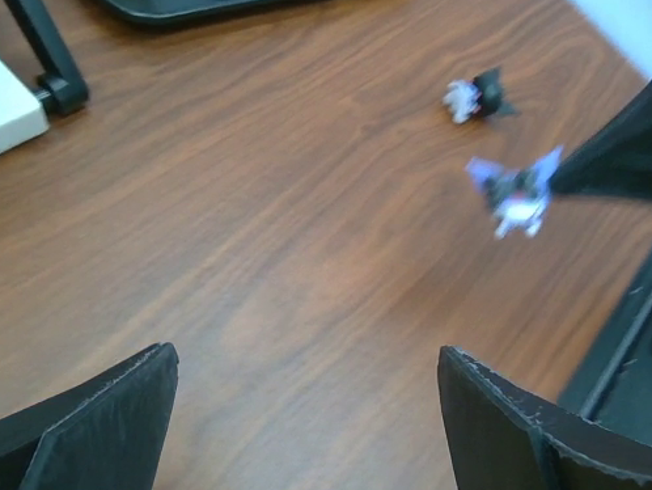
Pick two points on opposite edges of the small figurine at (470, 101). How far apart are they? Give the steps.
Real size ≈ 4.9 cm
Opposite edges: (448, 108), (503, 91)
Size in the image = √((503 - 448)² + (108 - 91)²) = 58 px
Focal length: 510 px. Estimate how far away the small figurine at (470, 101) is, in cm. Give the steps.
Distance from the camera = focal length × real size / size in the image = 510 × 4.9 / 58 = 43.1 cm
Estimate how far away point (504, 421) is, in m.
0.092
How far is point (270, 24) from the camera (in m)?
0.425
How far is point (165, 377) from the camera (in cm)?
13.6
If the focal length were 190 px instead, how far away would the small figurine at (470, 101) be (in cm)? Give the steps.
Distance from the camera = focal length × real size / size in the image = 190 × 4.9 / 58 = 16.1 cm
